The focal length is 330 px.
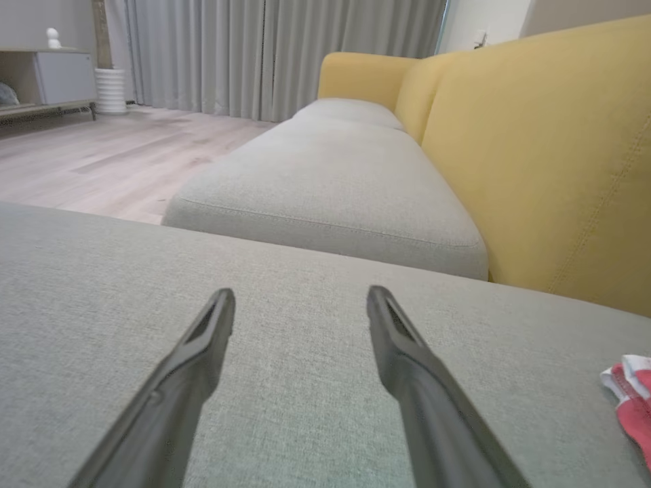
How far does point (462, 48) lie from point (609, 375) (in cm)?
259.8

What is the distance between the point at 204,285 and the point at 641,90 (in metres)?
0.524

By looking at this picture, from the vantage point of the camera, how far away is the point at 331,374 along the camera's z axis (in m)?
0.195

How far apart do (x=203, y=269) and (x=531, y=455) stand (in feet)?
0.833

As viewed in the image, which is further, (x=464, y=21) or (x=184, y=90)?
(x=184, y=90)

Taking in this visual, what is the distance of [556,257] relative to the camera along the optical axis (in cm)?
48.9

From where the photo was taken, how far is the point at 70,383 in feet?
0.517

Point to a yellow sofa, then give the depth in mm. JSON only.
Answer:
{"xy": [574, 170], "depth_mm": 477}

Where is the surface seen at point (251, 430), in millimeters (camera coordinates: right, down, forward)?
(-36, 92, 155)

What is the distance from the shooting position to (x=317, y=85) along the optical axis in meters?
3.463

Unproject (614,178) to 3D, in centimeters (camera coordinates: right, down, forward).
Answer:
(34.6, -7.8, 42.7)

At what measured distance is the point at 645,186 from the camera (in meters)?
0.410

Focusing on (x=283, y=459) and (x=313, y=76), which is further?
(x=313, y=76)

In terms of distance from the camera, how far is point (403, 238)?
0.534 meters

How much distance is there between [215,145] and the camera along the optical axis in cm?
236.1

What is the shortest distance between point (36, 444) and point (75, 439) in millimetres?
16

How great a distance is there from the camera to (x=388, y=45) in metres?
3.289

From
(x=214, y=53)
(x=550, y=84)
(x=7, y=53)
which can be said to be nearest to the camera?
(x=550, y=84)
